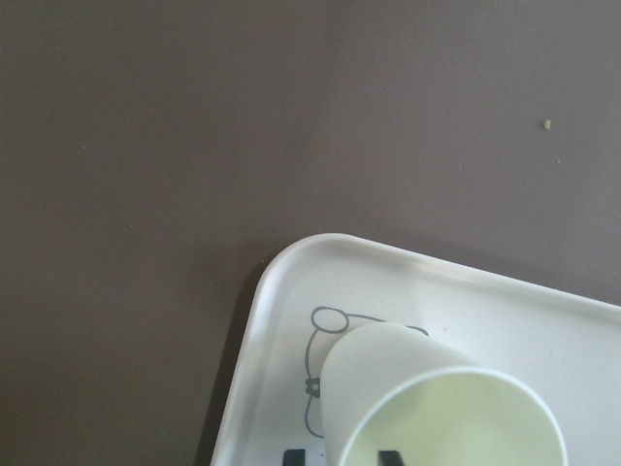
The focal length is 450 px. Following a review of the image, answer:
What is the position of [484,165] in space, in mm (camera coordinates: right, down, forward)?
(85, -35, 222)

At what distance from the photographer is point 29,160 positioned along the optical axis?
0.192 metres

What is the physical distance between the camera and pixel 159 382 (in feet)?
0.686

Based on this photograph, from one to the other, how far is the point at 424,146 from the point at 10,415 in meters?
0.226

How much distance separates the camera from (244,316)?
0.696ft

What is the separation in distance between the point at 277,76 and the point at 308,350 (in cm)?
12.8

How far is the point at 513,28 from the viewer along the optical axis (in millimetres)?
217

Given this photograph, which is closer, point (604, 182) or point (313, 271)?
point (313, 271)

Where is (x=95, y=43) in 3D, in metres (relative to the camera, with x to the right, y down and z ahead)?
(-0.091, -0.082, 0.191)

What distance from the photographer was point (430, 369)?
19.5cm

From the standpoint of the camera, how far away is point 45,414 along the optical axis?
0.666ft

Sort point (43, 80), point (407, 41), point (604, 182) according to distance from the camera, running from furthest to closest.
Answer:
point (604, 182) > point (407, 41) > point (43, 80)

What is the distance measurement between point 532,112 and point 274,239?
0.465 feet

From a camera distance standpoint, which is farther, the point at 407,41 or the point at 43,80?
the point at 407,41

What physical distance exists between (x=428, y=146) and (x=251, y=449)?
0.553 ft

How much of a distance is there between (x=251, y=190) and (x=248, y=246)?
0.084 ft

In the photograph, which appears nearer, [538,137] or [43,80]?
[43,80]

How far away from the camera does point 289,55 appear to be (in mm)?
203

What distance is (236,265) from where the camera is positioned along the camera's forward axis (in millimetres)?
209

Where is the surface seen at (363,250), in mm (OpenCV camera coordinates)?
(24, 7, 210)

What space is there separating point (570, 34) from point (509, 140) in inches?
2.37

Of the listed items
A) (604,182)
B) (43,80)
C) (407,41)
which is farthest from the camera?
(604,182)

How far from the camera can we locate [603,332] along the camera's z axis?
239 millimetres
